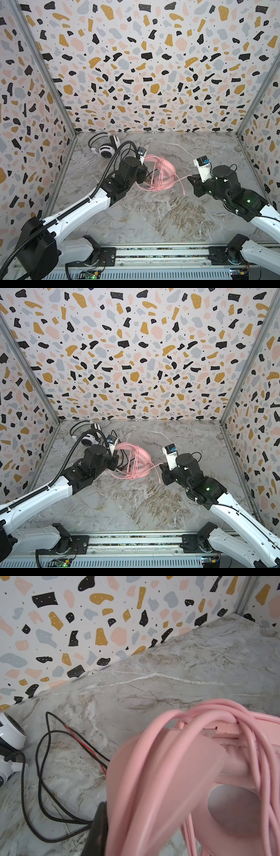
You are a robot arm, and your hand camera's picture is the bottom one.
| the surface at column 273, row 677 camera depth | 46.5 centimeters. |
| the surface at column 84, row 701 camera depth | 43.1 centimeters. |
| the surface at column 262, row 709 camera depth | 40.6 centimeters. |
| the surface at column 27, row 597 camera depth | 32.9 centimeters. |
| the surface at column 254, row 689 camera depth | 44.3 centimeters. |
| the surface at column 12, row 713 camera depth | 40.7 centimeters. |
